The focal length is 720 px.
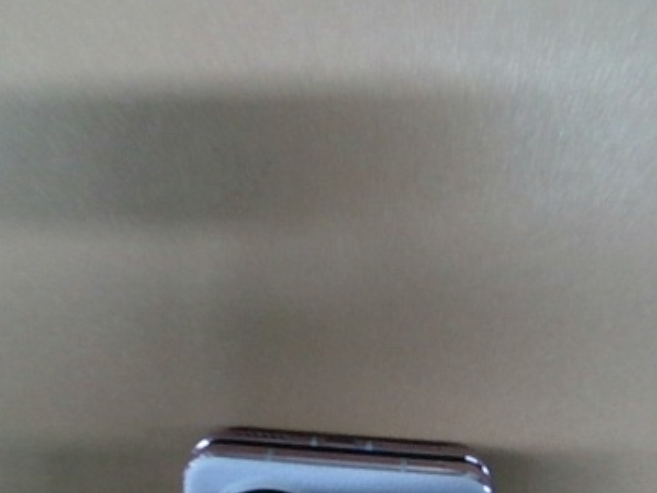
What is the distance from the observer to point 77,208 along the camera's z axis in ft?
0.58

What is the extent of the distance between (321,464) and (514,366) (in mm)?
51

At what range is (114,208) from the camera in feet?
0.57

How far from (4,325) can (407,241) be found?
0.339ft

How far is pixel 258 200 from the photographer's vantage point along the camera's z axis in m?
0.17

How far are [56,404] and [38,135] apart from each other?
6.7cm

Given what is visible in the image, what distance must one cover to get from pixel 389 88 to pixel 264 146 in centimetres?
3.1

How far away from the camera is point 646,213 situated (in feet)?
0.53

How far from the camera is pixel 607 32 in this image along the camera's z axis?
15.7 cm

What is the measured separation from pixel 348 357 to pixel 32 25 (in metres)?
0.11

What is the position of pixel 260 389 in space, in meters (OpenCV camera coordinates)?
(-0.017, 0.035, 0.177)

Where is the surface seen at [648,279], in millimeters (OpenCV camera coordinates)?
(73, 7, 163)

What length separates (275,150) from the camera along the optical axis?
0.553 feet

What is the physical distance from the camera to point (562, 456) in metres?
0.17

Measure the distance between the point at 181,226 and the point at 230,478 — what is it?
0.203ft

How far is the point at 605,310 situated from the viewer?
0.17m

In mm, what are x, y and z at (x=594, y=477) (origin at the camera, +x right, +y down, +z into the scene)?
(65, 56, 171)

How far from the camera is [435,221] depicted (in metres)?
0.17
